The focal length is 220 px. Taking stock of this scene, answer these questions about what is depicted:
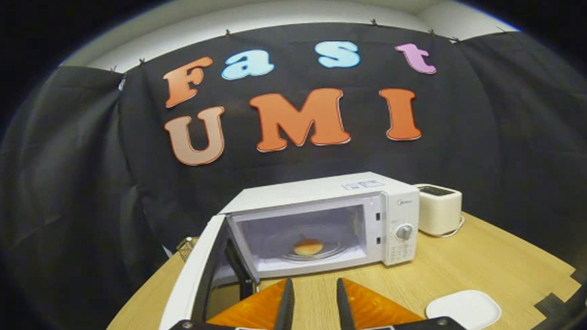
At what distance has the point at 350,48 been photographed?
829 mm

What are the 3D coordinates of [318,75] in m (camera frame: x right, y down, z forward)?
(0.090, -0.433, 0.848)

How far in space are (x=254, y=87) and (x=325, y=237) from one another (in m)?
0.72

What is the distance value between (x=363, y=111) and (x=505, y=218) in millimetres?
1080

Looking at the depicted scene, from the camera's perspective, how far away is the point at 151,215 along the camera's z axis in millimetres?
961

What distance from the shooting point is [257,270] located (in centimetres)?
44.5

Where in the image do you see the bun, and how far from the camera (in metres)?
[308, 246], 0.532 metres

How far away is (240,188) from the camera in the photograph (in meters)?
0.92

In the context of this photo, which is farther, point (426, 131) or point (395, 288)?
point (426, 131)

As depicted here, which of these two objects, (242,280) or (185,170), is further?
(185,170)

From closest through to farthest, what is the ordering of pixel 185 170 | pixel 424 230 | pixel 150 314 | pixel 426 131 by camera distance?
pixel 150 314
pixel 424 230
pixel 426 131
pixel 185 170

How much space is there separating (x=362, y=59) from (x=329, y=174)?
0.60 m

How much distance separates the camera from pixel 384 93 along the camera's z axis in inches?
32.82

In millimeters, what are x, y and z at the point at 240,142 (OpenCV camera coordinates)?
(-219, -113, 898)

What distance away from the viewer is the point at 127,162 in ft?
3.00

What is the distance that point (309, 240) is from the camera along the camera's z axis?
22.17 inches

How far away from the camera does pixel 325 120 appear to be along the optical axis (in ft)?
2.83

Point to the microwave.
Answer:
[350,219]

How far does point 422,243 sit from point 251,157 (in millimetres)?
717
